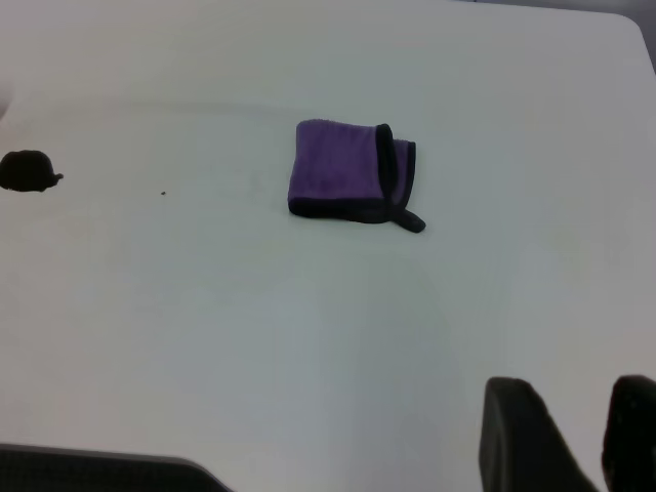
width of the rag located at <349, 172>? 11.6 cm
